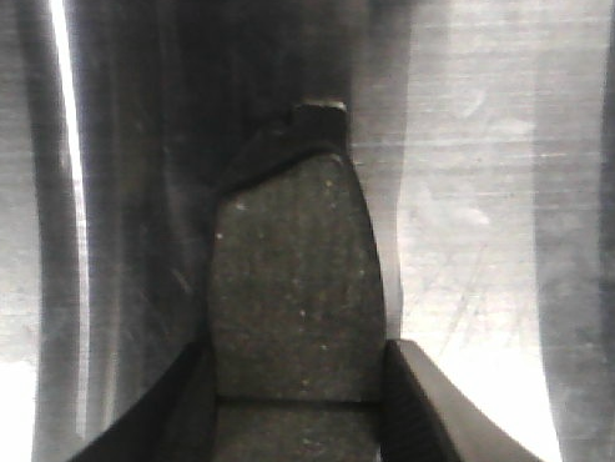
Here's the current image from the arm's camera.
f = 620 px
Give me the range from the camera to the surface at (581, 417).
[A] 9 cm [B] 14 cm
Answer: [B] 14 cm
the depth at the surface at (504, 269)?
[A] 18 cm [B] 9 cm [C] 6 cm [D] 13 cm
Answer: [D] 13 cm
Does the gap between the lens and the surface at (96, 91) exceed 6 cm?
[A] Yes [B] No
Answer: [A] Yes
